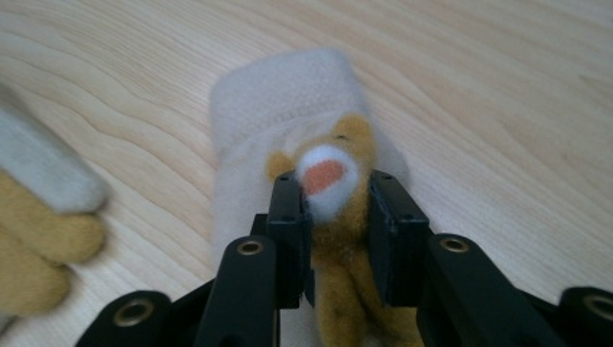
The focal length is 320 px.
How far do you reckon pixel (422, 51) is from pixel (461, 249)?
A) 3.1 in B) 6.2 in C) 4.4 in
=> B
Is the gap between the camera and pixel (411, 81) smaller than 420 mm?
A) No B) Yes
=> B
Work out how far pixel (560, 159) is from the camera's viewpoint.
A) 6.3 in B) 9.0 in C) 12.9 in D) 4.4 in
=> A
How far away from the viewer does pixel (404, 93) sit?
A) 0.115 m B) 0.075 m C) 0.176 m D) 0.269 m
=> C
